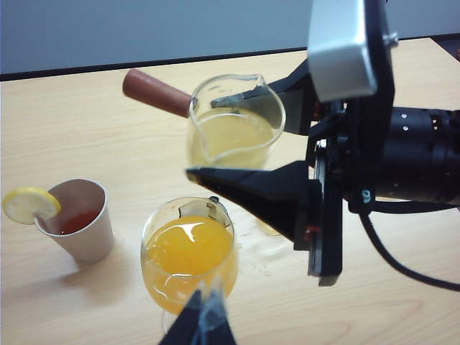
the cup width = 5.9 cm
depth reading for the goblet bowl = 23.9 cm
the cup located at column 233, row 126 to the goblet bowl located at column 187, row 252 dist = 9.9 cm
